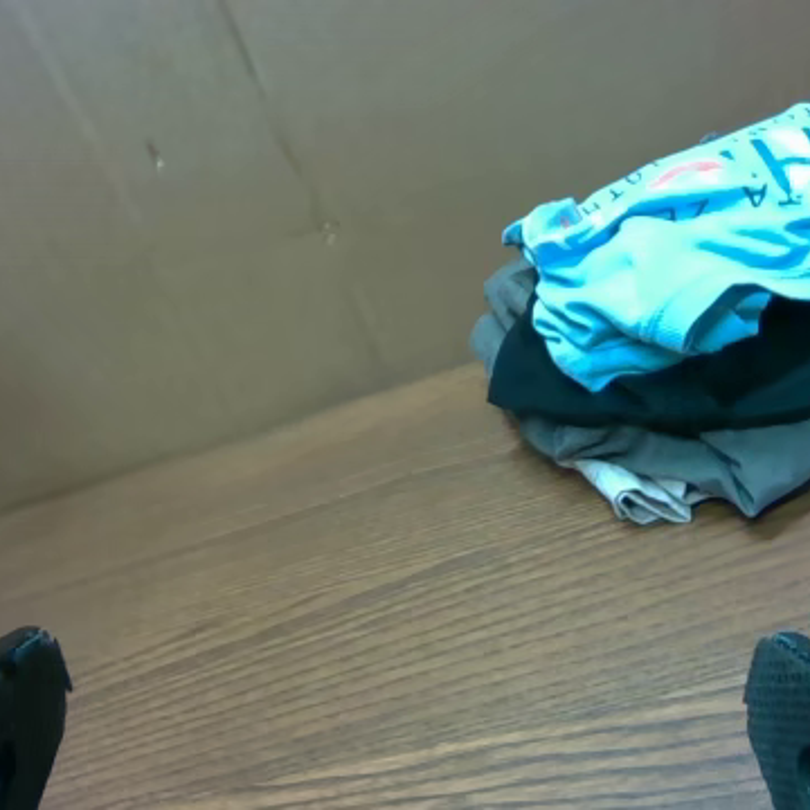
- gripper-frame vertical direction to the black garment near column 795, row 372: down
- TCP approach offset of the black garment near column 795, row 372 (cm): 25.1
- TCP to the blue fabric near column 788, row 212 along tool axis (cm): 28.8
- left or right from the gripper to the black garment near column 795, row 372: right
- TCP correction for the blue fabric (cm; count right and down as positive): (18.4, -0.9)
